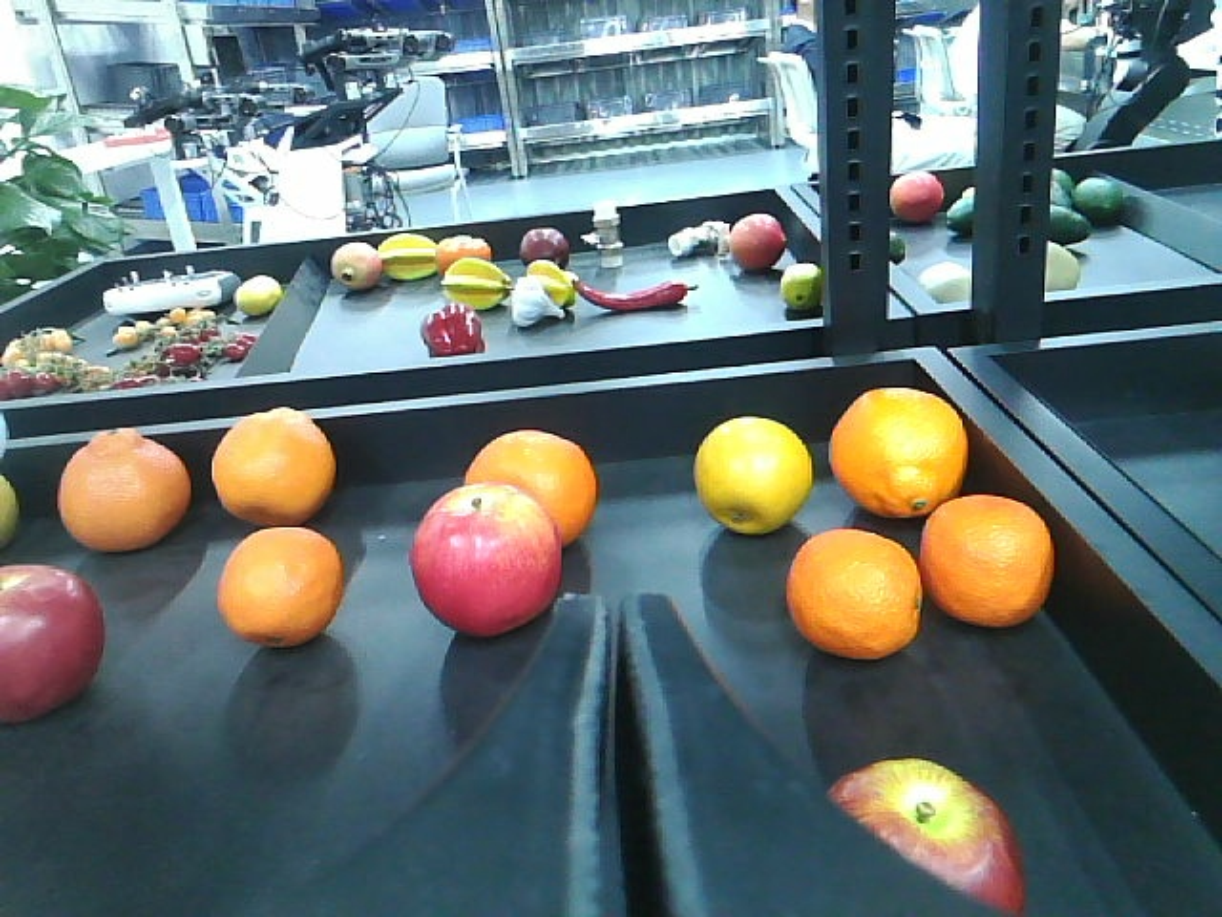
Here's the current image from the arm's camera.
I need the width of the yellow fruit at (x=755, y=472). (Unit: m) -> roughly 0.09 m
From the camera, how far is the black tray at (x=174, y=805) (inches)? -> roughly 20 in
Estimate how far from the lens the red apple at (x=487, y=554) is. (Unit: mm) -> roughly 577 mm
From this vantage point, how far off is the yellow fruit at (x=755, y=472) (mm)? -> roughly 659 mm
